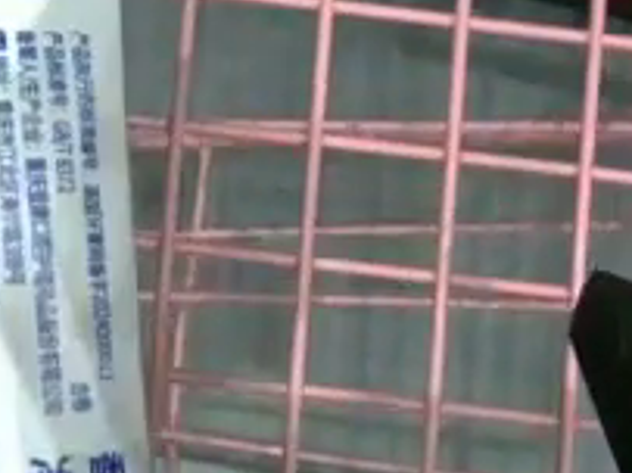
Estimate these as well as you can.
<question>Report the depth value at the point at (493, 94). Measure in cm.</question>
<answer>Around 85.5 cm</answer>
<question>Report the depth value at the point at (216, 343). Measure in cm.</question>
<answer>Around 77.0 cm</answer>
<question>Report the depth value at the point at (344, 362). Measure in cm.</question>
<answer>Around 79.7 cm</answer>
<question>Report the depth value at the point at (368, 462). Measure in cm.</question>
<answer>Around 78.5 cm</answer>
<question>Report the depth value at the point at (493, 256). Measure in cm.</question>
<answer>Around 82.7 cm</answer>
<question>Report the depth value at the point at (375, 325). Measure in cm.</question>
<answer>Around 80.4 cm</answer>
